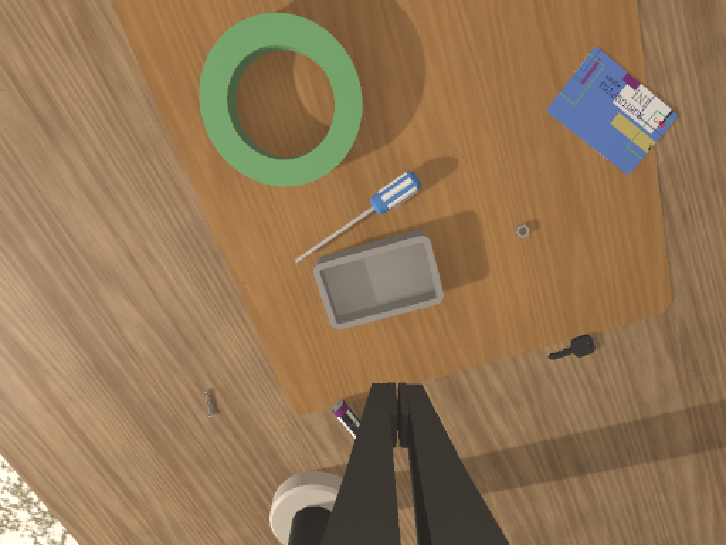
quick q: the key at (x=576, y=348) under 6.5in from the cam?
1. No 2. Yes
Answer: 1.
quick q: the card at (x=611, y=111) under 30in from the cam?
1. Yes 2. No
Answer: 1.
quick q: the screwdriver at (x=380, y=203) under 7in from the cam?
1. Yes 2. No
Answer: 2.
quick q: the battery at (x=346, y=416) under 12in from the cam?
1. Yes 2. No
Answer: 2.
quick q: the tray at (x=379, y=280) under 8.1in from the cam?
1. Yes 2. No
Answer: 2.
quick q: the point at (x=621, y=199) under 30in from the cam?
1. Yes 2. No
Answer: 1.
